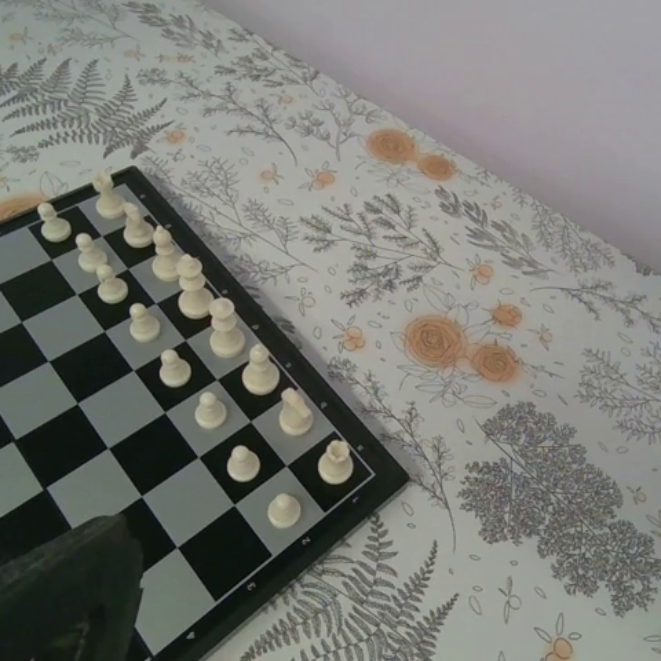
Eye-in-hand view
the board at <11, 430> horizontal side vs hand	left
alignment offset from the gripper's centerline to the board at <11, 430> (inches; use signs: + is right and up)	(-8.1, -3.8)
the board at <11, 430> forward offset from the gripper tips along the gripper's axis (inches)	6.6
